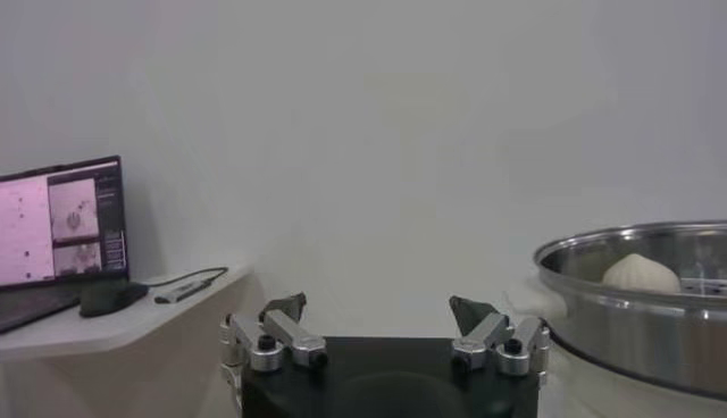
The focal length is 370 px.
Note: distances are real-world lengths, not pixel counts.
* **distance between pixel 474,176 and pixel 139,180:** 68.3 cm
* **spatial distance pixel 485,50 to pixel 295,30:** 35.3 cm
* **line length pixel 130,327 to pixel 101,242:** 37.6 cm
